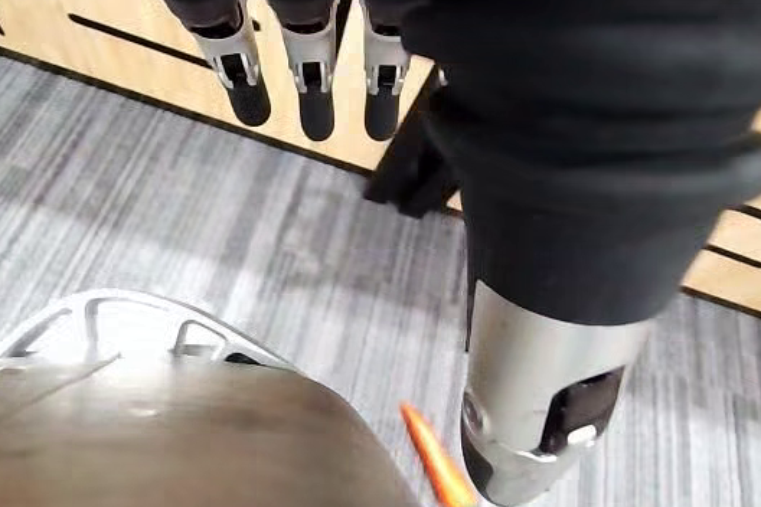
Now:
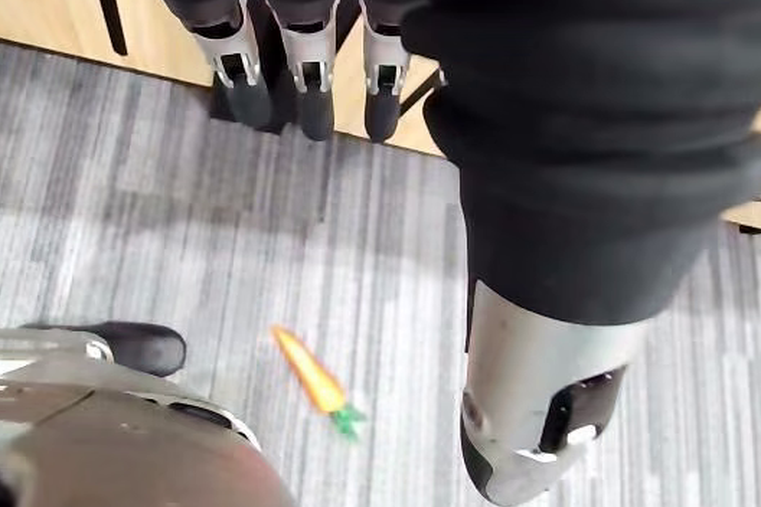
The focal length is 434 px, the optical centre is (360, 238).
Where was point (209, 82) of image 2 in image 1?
[373, 167]
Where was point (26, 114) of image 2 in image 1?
[223, 182]
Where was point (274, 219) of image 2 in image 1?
[410, 294]
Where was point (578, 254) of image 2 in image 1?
on the gripper
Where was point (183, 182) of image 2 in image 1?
[334, 250]
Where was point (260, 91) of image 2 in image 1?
on the gripper
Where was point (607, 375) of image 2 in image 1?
on the gripper
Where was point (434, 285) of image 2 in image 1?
hidden
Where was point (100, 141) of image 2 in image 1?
[274, 209]
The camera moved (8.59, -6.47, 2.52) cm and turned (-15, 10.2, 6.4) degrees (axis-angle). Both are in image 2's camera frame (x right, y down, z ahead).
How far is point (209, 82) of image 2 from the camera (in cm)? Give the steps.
Match in image 1: (373, 167)
Lens distortion: small
Without the rotation = (373, 167) rotated by (15, -10.2, -6.4) degrees = (277, 44)
Shift in x = 277 - 209 = 68 px
Pixels from centre = 277 - 360 = -83 px
Depth = (focal length × move right - pixels from centre × move ahead) / shift = (434 × 8.59 - (-83) × 2.52) / 68 = (3728.06 - (-209.16)) / 68 = 3937.22 / 68 = 57.9 cm
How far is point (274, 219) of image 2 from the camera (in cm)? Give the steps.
Match in image 1: (410, 294)
Lens distortion: small
Without the rotation = (410, 294) rotated by (15, -10.2, -6.4) degrees = (332, 178)
Shift in x = 332 - 274 = 58 px
Pixels from centre = 332 - 360 = -28 px
Depth = (focal length × move right - pixels from centre × move ahead) / shift = (434 × 8.59 - (-28) × 2.52) / 58 = (3728.06 - (-70.56)) / 58 = 3798.62 / 58 = 65.5 cm
